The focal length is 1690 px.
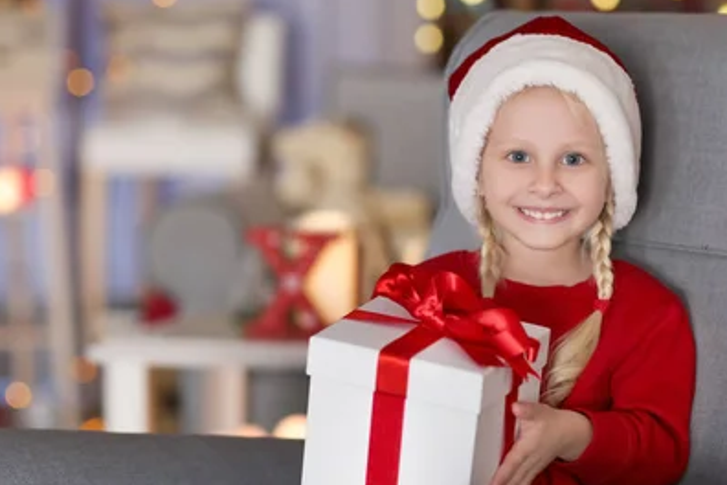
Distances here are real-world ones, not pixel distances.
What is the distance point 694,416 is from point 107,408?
1.23 m

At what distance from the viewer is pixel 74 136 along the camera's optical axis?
5.54 m

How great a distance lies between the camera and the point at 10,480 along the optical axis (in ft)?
4.77

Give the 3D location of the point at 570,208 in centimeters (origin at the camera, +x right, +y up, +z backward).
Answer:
(19, 3, -153)

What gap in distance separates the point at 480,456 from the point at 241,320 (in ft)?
4.24

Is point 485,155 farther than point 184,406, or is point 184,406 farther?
point 184,406

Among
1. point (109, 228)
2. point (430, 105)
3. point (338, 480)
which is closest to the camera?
point (338, 480)

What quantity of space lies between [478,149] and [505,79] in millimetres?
81

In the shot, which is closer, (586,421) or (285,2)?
(586,421)

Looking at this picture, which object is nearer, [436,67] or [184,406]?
[184,406]

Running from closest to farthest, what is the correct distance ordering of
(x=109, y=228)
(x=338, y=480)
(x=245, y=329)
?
(x=338, y=480)
(x=245, y=329)
(x=109, y=228)

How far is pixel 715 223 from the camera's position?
5.19 ft

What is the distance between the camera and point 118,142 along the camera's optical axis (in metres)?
4.74

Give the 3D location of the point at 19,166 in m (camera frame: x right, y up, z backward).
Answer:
(-0.99, 0.22, -4.89)

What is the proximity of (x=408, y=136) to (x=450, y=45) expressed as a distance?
5.90 ft

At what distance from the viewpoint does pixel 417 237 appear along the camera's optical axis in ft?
10.3

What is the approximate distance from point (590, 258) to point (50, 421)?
2.57 m

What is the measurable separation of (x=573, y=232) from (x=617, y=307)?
0.08 m

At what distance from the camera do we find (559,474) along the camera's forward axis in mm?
1523

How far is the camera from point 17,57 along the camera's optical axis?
413cm

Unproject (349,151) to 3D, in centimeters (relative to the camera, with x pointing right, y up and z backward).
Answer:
(-3, 17, -320)

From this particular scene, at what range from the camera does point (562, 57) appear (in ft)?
4.98

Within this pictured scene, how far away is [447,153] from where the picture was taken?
1.79 metres
